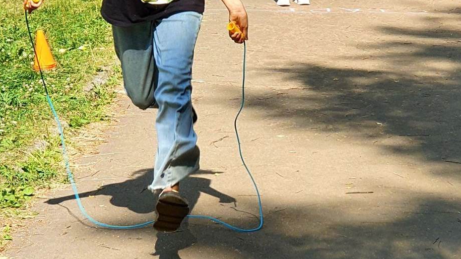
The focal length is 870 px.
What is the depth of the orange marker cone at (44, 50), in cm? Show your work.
Opposite edges: (41, 29), (41, 70)
Real span ≈ 25.3 cm
Span in pixels = 70 − 29 = 41 px
Depth = focal length × real span / span in pixels = 870 × 25.3 / 41 = 536.9 cm
